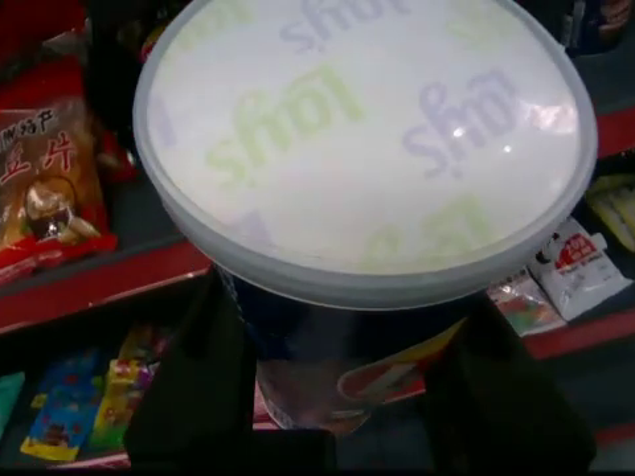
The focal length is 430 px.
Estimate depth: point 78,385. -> That's 83cm.
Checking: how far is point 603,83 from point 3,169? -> They're about 68cm apart.
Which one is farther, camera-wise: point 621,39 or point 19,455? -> The farther one is point 19,455.
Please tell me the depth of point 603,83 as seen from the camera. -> Depth: 47cm.
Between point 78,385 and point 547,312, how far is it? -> The distance is about 88cm.
